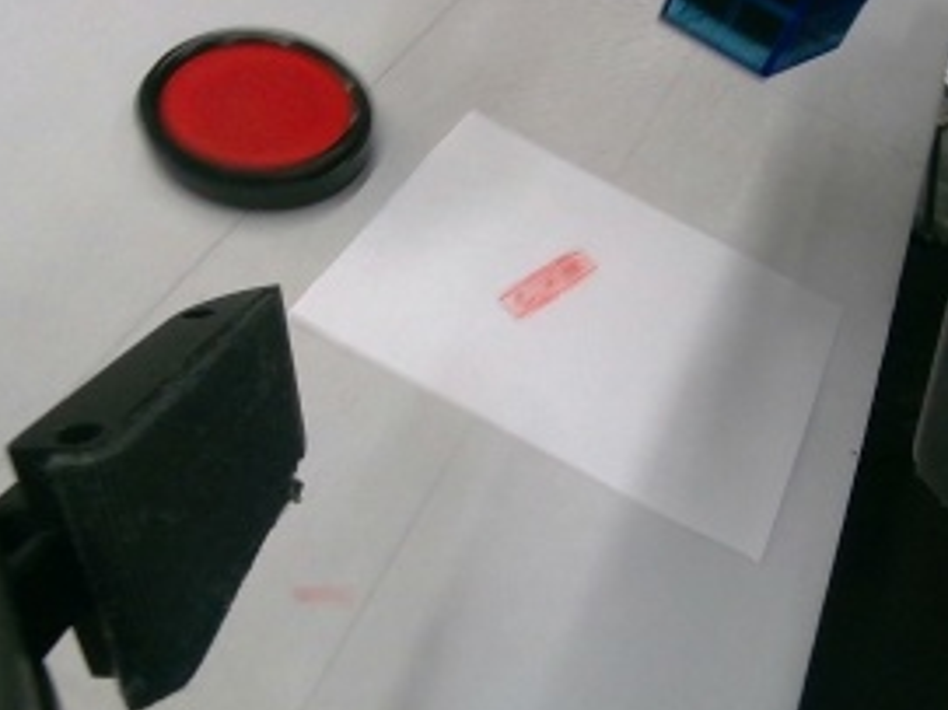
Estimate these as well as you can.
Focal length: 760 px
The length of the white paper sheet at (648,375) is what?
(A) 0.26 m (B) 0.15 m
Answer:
B
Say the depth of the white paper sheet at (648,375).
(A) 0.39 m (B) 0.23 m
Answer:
B
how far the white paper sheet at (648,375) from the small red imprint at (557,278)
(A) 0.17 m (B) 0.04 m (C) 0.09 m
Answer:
B
